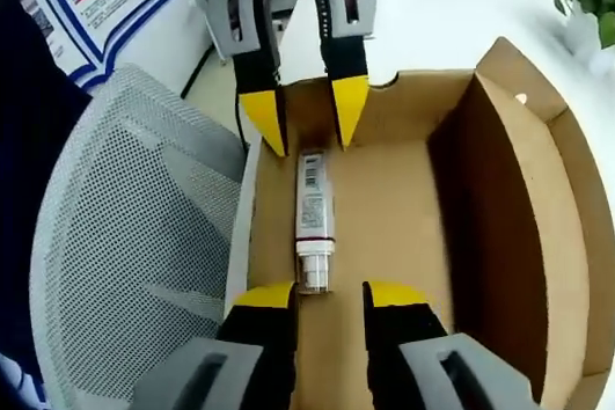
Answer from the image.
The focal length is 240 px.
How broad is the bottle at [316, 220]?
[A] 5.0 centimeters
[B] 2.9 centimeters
B
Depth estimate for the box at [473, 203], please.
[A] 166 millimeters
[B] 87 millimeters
A
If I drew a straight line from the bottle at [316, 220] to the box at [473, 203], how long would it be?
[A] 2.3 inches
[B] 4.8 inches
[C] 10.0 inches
B
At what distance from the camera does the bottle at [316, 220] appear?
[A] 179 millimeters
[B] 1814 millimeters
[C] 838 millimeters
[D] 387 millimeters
A
